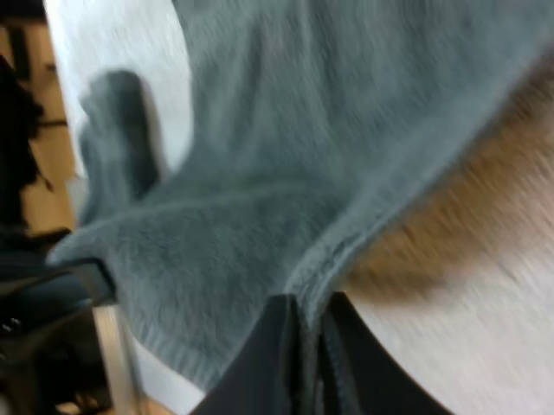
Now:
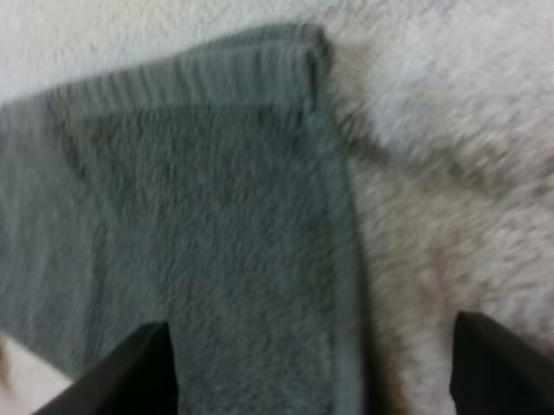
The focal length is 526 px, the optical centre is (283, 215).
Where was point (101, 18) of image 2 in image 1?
out of view
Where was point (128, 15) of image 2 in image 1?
out of view
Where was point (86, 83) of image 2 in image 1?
out of view
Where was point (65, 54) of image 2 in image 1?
out of view
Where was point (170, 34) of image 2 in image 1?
out of view
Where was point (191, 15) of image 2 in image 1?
out of view
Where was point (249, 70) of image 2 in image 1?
out of view
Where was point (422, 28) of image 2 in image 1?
out of view
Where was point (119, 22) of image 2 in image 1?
out of view
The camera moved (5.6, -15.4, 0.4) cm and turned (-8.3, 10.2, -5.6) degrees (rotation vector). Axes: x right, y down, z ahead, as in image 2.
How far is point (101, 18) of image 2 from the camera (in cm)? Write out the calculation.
Same point in image 1: out of view, so can't triangulate
Estimated depth ≈ 22.0 cm
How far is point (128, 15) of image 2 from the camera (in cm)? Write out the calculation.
Same point in image 1: out of view, so can't triangulate
Estimated depth ≈ 20.6 cm
